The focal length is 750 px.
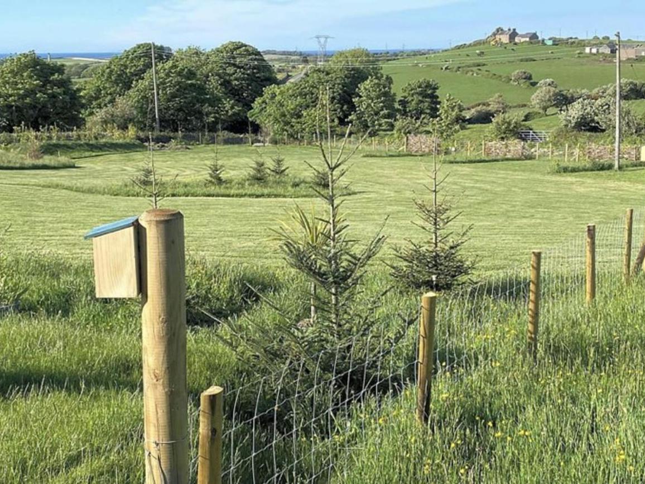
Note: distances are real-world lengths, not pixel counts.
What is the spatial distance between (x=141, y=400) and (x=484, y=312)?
3.51 m

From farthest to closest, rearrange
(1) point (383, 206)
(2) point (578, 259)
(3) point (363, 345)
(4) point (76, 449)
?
(1) point (383, 206) > (2) point (578, 259) > (3) point (363, 345) > (4) point (76, 449)

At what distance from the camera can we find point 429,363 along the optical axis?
166 inches

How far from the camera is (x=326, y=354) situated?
5.44 metres

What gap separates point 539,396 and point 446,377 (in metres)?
0.64

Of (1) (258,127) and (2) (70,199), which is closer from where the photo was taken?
(2) (70,199)

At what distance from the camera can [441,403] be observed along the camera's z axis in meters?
4.53

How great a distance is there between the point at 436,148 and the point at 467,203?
52.9 ft

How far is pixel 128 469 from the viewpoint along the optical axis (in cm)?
381

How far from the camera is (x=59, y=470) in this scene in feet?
12.4

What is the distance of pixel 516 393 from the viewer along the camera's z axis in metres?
4.70

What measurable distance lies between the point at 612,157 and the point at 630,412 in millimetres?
41951

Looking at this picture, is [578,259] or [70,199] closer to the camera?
[578,259]

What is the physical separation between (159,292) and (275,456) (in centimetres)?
212

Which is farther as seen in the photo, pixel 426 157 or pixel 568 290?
pixel 426 157

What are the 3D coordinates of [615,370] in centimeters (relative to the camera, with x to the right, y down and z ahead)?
(203, 89, 522)

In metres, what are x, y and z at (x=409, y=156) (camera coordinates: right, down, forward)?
(5.81, -5.75, 50.47)

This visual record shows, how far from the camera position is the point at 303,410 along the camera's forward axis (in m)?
4.99

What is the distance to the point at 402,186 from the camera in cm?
3167

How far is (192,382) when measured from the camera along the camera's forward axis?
557 centimetres

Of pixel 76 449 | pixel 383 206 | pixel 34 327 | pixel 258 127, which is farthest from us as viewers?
pixel 258 127

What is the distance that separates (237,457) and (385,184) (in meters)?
29.0

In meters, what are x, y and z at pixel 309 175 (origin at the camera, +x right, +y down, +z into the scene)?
(-0.56, -3.00, 33.82)
